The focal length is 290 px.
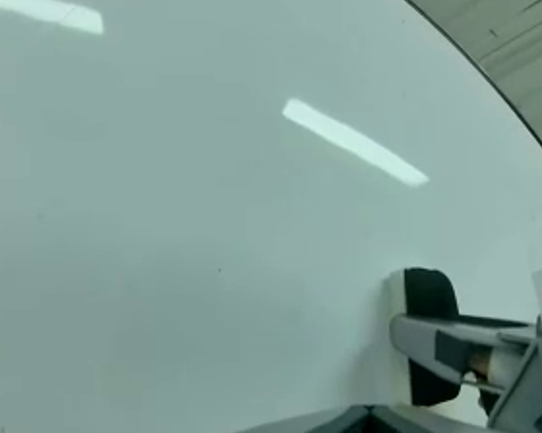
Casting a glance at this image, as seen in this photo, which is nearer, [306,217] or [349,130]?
[306,217]

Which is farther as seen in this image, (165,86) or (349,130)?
(349,130)

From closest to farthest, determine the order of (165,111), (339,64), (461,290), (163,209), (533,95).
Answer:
(163,209) < (165,111) < (461,290) < (339,64) < (533,95)

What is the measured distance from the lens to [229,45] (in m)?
0.24

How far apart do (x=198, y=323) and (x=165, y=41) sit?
201 mm

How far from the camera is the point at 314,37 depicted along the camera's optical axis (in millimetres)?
277

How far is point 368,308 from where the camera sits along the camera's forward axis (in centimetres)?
20.1

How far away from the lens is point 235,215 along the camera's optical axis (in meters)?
0.19

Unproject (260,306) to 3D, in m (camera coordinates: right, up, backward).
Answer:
(-0.008, -0.055, -0.179)

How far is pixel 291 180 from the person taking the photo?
21.6 cm

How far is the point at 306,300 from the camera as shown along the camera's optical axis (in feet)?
0.62

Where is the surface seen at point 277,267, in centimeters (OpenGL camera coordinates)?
(0.4, -3.3, -19.0)

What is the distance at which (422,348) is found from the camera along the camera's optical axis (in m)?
0.16

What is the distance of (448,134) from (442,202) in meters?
0.10

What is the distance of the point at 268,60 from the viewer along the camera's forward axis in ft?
0.81

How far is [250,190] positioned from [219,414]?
13.9 cm

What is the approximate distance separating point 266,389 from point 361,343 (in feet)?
0.25

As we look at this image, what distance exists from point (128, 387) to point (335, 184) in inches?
7.52

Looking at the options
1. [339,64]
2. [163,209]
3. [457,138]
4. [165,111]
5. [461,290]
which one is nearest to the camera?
[163,209]

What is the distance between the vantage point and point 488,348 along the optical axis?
4.65 inches

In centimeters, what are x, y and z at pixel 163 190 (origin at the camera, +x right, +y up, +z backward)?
(-6.4, 1.6, -18.4)

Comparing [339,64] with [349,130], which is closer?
[349,130]

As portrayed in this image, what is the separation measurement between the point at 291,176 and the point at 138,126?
0.11 metres
